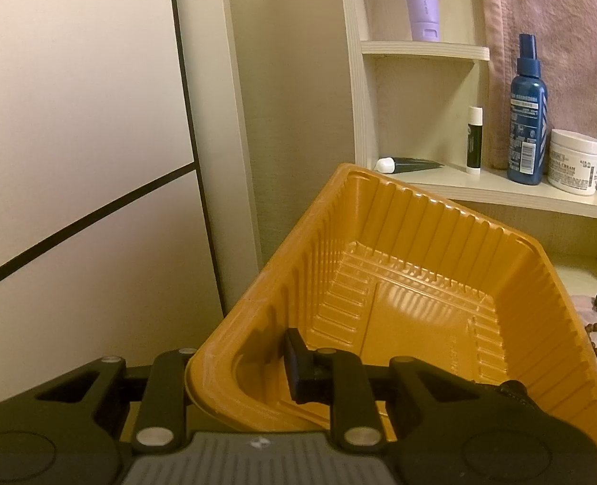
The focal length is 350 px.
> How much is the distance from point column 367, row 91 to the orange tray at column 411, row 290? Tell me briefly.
~18.4 cm
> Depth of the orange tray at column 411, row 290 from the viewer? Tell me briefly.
Looks like 28.8 cm.
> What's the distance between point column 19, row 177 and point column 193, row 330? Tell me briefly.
Approximately 31.1 cm.
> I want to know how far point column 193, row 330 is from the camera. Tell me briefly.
45.8 cm from the camera.
